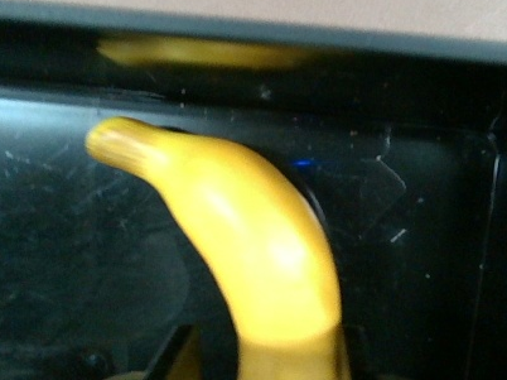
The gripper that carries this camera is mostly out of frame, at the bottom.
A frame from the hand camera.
Query: whats the distance to the yellow banana at pixel (x=245, y=216) from the gripper fingers
Use centimeters. Reply in plain English.
Result: I estimate 5.5 centimeters.
